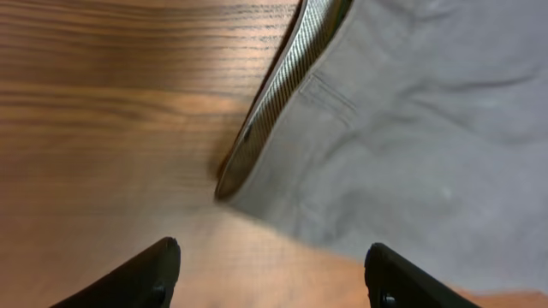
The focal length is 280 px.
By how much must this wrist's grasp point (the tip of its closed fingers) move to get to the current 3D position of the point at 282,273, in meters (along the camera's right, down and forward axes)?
(0.006, 0.060, 0.124)

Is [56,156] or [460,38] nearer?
[56,156]

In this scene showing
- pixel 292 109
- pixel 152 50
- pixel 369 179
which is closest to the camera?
pixel 152 50

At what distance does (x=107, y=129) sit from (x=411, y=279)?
0.522 feet

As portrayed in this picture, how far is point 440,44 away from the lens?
0.180 m

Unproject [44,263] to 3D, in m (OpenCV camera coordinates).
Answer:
(-0.145, 0.069, 0.173)

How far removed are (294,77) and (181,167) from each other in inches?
3.47

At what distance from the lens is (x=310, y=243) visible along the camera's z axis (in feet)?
0.704

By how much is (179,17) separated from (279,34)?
0.176 ft

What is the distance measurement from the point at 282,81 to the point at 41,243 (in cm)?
17.6

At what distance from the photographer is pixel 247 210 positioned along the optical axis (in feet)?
0.630

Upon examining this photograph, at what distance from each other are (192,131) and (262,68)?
0.055 m

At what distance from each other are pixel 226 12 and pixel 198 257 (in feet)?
0.521

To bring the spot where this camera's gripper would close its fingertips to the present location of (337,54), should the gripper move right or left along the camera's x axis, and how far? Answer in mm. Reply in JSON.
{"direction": "right", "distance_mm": 39}

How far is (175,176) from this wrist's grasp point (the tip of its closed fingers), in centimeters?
10.0

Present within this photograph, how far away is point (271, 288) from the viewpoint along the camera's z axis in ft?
0.729

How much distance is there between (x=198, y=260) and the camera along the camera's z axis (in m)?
0.198

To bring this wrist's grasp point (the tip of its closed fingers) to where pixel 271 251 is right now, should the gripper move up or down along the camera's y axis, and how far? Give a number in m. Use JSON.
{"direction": "down", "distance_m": 0.040}

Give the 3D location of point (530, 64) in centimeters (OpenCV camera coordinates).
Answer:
(18.7, -6.6, 20.2)

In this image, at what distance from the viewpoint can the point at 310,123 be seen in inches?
7.05

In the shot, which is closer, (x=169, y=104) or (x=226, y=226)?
(x=169, y=104)

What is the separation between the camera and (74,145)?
15.2 cm

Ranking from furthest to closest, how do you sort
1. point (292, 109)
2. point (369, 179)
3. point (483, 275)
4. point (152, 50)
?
point (483, 275), point (369, 179), point (292, 109), point (152, 50)

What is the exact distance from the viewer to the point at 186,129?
163mm

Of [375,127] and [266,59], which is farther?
[375,127]

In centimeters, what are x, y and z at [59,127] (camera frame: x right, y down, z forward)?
(-11.6, -1.5, 14.7)

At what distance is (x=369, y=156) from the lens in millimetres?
198
